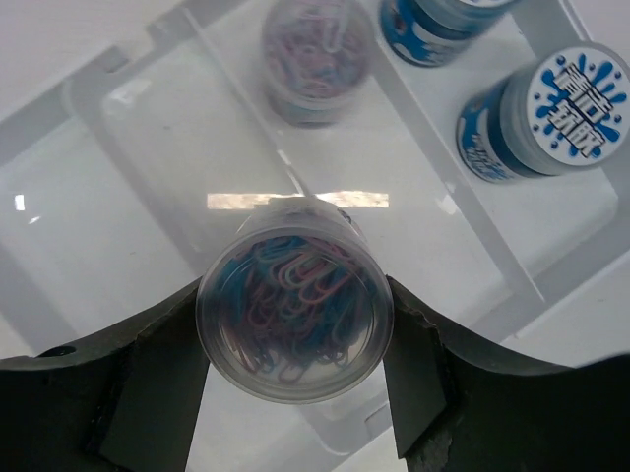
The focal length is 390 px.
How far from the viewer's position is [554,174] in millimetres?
206

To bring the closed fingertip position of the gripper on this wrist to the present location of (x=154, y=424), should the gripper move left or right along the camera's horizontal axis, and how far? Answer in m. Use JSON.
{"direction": "left", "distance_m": 0.032}

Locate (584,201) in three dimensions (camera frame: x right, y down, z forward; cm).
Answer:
(18.8, -2.9, 26.7)

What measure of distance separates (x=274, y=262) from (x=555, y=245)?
238mm

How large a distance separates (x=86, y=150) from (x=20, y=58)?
67 millimetres

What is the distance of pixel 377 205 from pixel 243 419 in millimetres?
170

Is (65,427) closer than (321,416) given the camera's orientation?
Yes

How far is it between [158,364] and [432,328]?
0.219 ft

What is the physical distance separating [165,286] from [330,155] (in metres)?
0.135

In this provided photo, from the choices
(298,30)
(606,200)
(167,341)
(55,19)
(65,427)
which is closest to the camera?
(65,427)

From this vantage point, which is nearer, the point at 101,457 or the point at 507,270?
the point at 101,457

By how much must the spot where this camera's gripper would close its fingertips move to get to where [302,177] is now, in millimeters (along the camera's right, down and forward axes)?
(-2, -58, 99)

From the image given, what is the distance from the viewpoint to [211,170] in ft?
0.798

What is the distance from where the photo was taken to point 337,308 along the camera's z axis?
0.117m

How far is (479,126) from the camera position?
0.224 meters

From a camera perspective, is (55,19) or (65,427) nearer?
(65,427)

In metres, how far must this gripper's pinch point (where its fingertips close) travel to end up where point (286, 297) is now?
0.033

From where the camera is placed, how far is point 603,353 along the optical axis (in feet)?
0.924

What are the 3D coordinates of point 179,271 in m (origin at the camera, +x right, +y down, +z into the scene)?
(-0.087, 0.019, 0.247)

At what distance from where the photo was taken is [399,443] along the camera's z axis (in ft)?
0.380

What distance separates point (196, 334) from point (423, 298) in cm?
18.1

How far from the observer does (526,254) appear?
26.7cm

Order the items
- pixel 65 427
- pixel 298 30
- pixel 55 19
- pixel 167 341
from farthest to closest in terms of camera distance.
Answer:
pixel 55 19 > pixel 298 30 > pixel 167 341 > pixel 65 427

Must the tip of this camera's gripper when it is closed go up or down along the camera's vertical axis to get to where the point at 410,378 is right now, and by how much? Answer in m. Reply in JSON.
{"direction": "down", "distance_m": 0.020}

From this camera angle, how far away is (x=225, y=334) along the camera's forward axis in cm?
11.7

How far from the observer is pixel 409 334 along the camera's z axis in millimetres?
103

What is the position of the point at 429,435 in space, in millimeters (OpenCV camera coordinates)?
(26, 43, 86)
